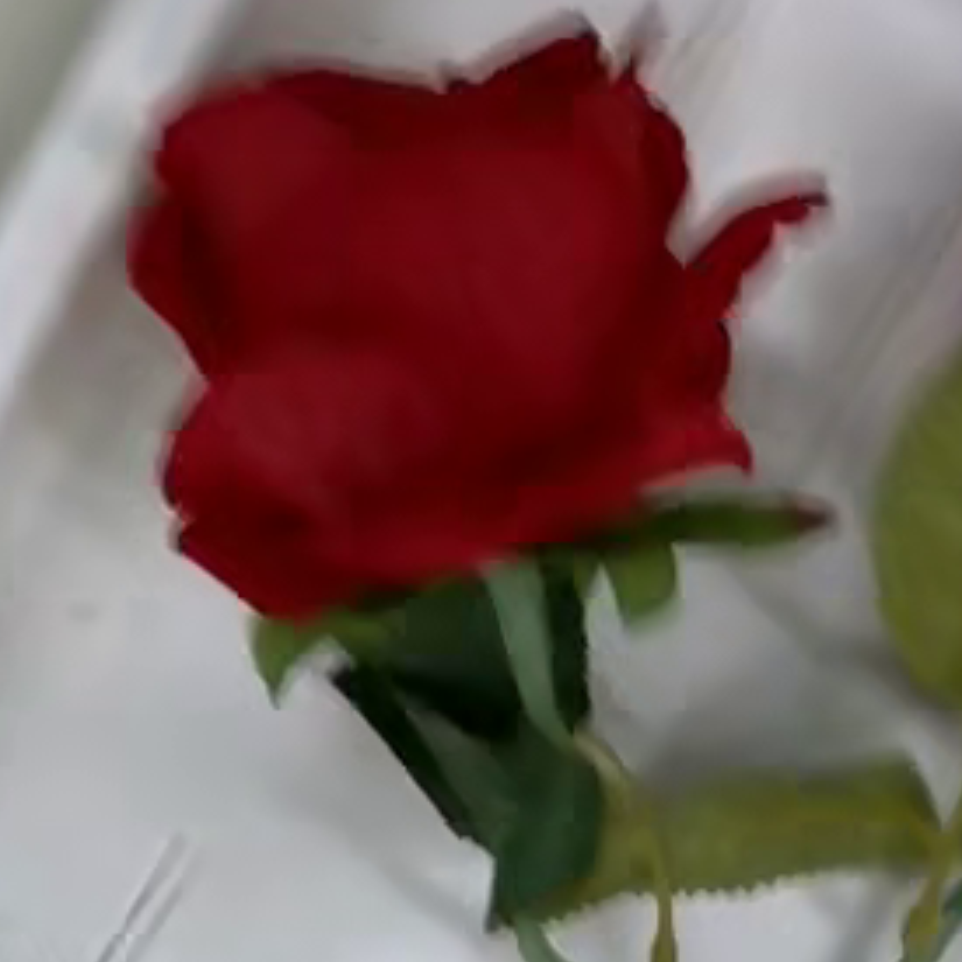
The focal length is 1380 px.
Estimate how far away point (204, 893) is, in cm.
23.0
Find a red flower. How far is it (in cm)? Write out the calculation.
Position in the image: (432, 330)
Edge pixels: (195, 361), (760, 265)
Apparent size = sqrt((760 - 195)**2 + (361 - 265)**2) = 573 px
Real size ~ 6.6 cm
Depth = focal length * real size / apparent size = 1380 * 6.6 / 573 = 15.9 cm
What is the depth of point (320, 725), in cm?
22.4
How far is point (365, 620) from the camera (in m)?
0.175
